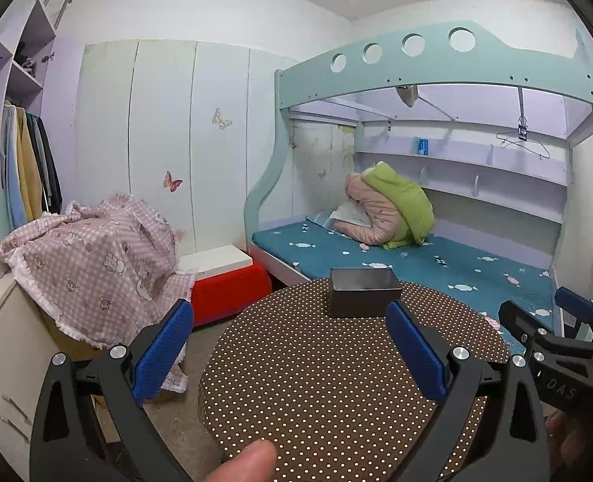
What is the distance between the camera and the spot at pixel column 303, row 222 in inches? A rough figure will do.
79 inches
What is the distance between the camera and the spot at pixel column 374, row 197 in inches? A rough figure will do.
61 inches
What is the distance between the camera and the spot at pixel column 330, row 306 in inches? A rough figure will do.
18 inches
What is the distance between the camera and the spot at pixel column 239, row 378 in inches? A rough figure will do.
13 inches
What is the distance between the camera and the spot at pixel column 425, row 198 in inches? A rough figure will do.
60 inches
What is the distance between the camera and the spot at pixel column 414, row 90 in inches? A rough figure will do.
35 inches
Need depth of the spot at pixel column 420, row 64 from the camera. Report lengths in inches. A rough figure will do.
28 inches
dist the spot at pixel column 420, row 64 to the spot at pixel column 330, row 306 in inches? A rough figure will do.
39 inches
